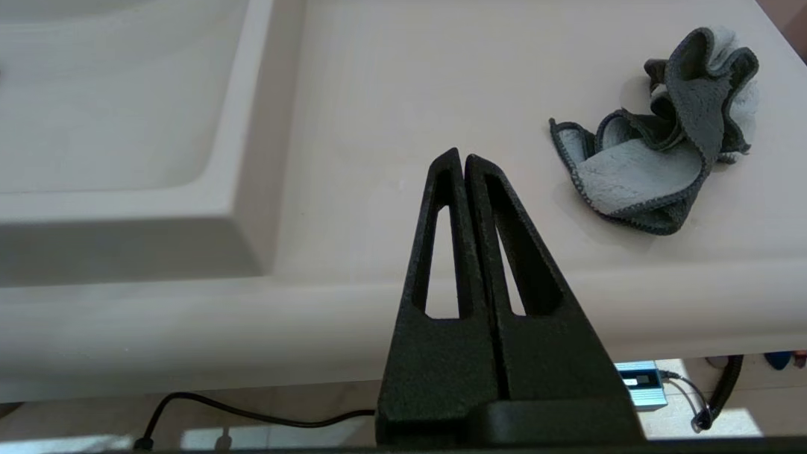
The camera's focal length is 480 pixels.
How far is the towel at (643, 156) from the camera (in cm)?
28.9
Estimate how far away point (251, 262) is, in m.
0.229
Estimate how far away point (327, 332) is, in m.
0.234
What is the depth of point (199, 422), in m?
0.822
